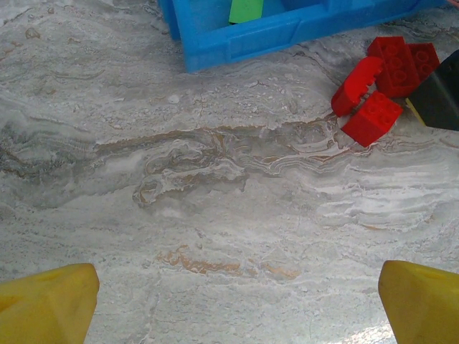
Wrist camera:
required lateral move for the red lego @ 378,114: right
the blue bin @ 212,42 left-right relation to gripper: left
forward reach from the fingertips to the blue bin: 19.9 cm
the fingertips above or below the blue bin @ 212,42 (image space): below
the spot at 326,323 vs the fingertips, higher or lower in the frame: lower
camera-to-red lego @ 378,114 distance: 25.7 cm
